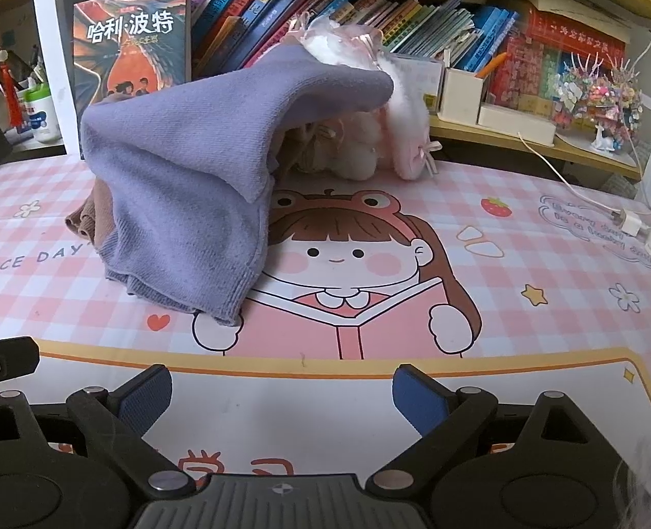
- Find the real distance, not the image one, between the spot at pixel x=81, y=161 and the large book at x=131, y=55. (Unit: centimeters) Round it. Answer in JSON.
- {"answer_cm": 17}
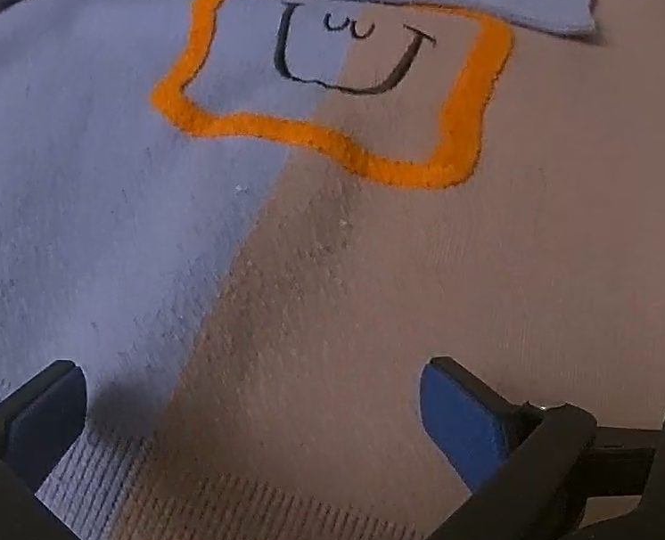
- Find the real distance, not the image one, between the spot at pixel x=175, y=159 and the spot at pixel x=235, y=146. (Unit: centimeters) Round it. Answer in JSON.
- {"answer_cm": 2}
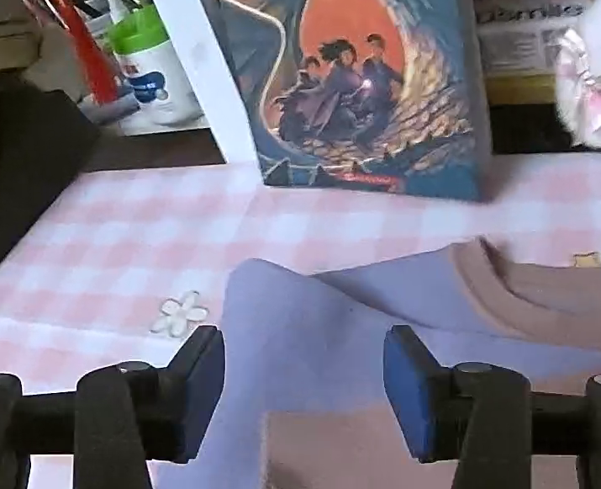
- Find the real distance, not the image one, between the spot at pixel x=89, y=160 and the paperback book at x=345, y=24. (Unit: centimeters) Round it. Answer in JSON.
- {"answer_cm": 33}
